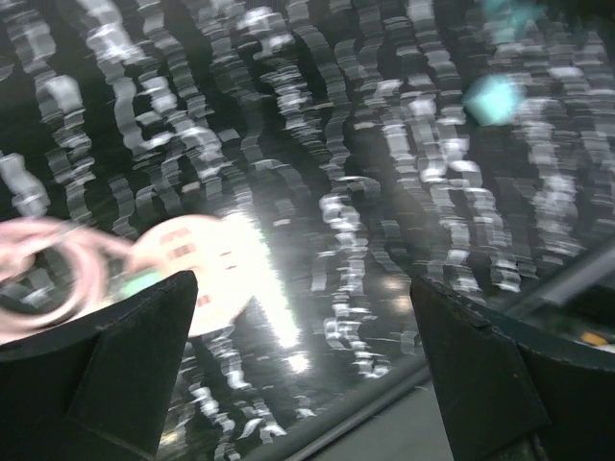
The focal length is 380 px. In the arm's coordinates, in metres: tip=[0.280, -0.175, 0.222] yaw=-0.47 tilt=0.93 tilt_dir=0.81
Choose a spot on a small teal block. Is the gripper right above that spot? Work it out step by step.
Small teal block: pixel (494, 100)
Going straight down, the gripper lands at: (229, 257)
Error right in the image ≈ 0.297 m
Error up in the image ≈ 0.177 m
Image right, in the arm's axes = (cos(yaw), sin(yaw)) = (cos(-0.47), sin(-0.47)) = (0.892, -0.453)
Image up, in the arm's axes = (-sin(yaw), cos(yaw)) = (0.453, 0.892)
Move = error right × image right + error up × image up = 0.297 × (0.892, -0.453) + 0.177 × (0.453, 0.892) = (0.345, 0.023) m
New position = tip + move = (0.280, -0.175) + (0.345, 0.023) = (0.625, -0.152) m
Length of the move = √(0.345² + 0.023²) = 0.346 m
Lined up (within 0.02 m)? 0.346 ≥ 0.02, so no
